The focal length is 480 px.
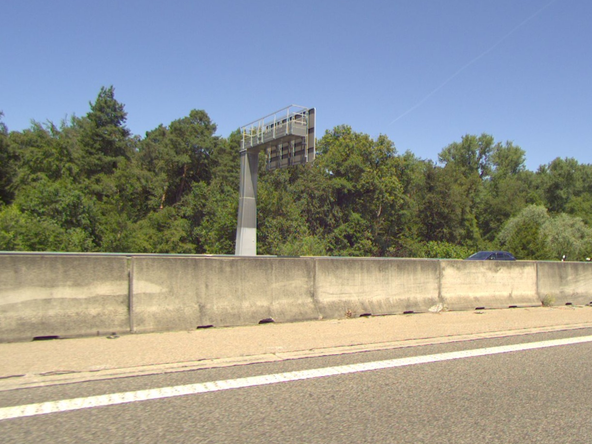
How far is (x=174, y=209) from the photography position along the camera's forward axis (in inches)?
2516

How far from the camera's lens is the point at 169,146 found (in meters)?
63.8

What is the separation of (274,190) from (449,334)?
103ft

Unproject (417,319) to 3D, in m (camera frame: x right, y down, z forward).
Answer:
(2.39, 1.83, 9.18)

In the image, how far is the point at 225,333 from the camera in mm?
7263

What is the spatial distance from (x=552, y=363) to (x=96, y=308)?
6431mm

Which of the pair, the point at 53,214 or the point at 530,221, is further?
the point at 530,221

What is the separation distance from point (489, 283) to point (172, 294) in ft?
26.4

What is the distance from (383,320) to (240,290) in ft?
9.06

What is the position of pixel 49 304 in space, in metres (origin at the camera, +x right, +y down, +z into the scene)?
(-3.57, 1.15, 6.91)

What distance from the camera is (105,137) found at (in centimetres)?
5915

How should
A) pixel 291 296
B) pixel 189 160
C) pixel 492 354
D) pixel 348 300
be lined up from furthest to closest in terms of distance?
pixel 189 160, pixel 348 300, pixel 291 296, pixel 492 354

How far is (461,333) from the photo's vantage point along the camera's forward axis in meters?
8.00

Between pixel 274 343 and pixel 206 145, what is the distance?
57.7 m

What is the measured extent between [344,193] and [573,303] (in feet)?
212

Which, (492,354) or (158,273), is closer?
(492,354)

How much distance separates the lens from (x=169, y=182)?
212 feet

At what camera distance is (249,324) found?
26.5ft

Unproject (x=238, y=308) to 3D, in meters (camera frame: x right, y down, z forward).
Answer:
(-1.01, 1.47, 8.36)

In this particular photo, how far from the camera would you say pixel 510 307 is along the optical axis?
1127 centimetres

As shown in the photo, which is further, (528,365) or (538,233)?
(538,233)

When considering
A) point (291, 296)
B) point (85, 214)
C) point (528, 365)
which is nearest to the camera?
point (528, 365)

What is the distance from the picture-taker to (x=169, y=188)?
6734cm
